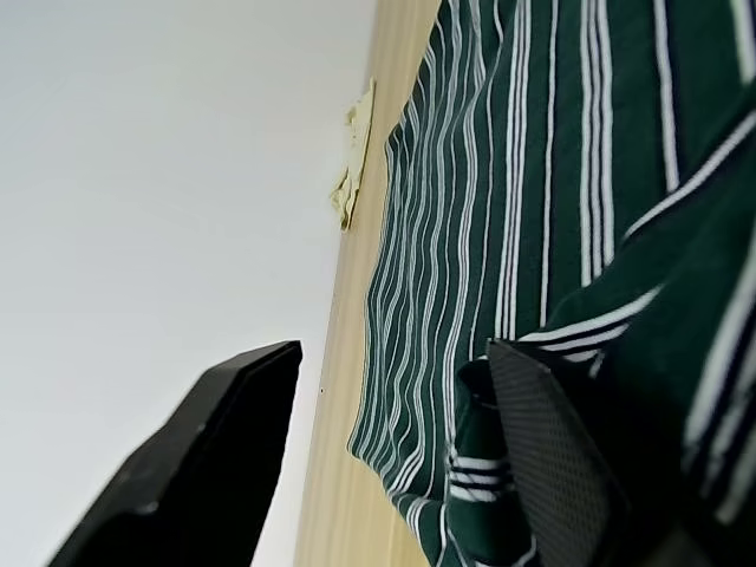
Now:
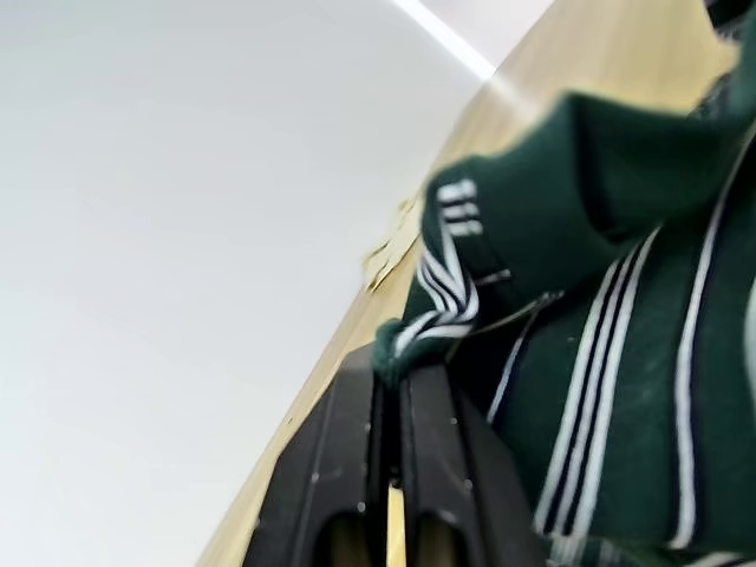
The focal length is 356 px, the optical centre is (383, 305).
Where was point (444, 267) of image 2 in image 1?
moved
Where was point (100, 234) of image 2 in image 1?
[48, 294]
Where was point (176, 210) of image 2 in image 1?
[109, 238]
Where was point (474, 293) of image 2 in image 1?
moved
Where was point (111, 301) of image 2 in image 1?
[91, 354]
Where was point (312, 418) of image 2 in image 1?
on the gripper
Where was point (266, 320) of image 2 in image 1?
[251, 312]
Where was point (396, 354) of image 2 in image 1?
moved
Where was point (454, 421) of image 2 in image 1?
on the gripper
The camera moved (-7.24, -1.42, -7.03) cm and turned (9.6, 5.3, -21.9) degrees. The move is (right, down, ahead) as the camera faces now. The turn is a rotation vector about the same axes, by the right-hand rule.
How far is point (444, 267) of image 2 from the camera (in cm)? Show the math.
In image 1: it moved, so can't triangulate
Depth ≈ 8.0 cm
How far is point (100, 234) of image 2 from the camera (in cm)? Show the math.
In image 1: (48, 294)
Lens distortion: small
Corrected for the turn = (48, 294) rotated by (-9.6, -5.3, 21.9) degrees = (9, 214)
Shift in x = 9 − 100 = -91 px
Pixels from centre = 9 − 383 = -374 px
Depth = (focal length × move right − pixels from centre × move ahead) / shift = (356 × (-7.24) − (-374) × (-7.03)) / (-91) = (-2577.44 − 2629.22) / (-91) = -5206.66 / (-91) = 57.2 cm
